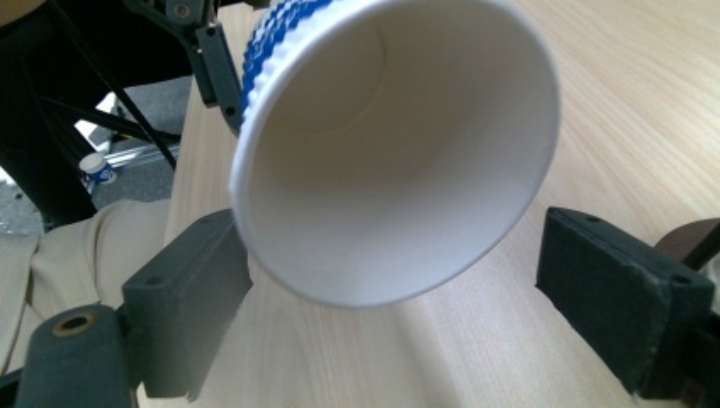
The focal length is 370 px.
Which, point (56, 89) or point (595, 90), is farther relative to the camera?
point (56, 89)

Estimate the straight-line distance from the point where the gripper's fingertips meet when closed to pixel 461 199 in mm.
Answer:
23

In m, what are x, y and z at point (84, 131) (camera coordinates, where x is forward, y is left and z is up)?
(1.363, 1.025, 0.267)

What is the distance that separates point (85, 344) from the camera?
2.21 inches

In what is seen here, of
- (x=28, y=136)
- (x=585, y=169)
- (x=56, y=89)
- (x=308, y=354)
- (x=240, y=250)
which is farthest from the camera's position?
(x=56, y=89)

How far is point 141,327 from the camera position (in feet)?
0.211

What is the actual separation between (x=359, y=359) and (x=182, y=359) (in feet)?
0.370

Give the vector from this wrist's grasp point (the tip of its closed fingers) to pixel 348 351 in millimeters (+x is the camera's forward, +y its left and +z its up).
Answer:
(56, 14, -61)

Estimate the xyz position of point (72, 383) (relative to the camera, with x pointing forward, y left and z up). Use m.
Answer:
(0.050, 0.039, -0.025)

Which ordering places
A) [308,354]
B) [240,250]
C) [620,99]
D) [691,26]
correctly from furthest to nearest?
[691,26] > [620,99] > [308,354] > [240,250]

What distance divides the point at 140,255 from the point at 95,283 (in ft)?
0.121

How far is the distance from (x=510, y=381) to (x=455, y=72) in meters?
0.127

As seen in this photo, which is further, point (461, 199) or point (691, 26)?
point (691, 26)

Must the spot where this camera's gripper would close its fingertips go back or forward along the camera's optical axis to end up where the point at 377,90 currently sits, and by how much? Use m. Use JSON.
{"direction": "forward", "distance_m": 0.024}

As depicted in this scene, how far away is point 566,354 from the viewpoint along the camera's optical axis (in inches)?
6.17

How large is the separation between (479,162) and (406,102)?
0.035 meters

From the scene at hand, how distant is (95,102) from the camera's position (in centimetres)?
135.7

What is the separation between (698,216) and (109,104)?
1706 millimetres

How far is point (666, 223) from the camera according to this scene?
0.190m

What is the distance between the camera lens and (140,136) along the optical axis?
4.368 ft

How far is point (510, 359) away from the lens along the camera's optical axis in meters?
0.158

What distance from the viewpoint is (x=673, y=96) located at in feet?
0.822

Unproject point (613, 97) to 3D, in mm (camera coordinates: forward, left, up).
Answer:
(258, -179, 74)

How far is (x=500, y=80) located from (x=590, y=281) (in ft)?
0.172

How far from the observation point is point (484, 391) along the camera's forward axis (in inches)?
5.97

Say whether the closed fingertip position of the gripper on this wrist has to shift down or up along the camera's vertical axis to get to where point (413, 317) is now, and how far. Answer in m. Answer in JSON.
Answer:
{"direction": "down", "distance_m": 0.047}

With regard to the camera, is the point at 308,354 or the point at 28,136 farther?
the point at 28,136
